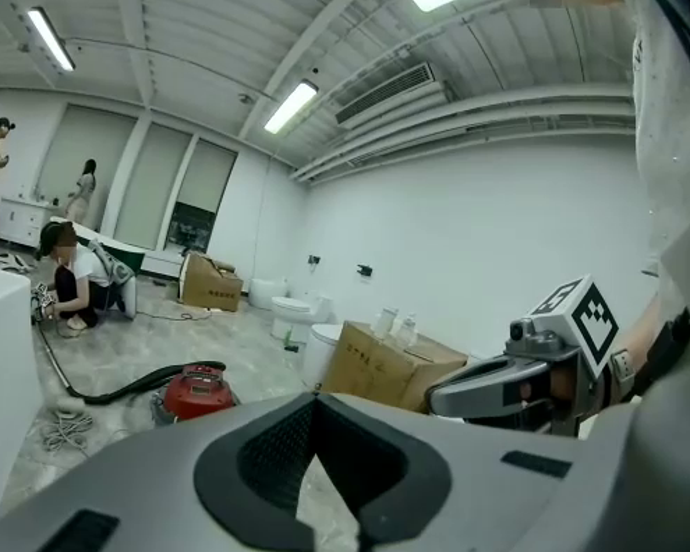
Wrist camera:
Depth of the vacuum cleaner at [197, 392] from the viewer? Answer in meters. Just the number.
0.48

Estimate the distance from the camera to the spot at [321, 368]. Answer in meters. Just the number.
1.44

Tell me the depth offset from the spot at [149, 417] to the spot at [421, 262]. Answer in meters. Just the number.
1.36

Give me the range from the camera to the spot at [248, 138]. Answer in meters. Just the number.
3.14

Kindly provide the distance between the spot at [340, 179] and the vacuum cleaner at [197, 392]. Answer in meters. Just the number.
3.45

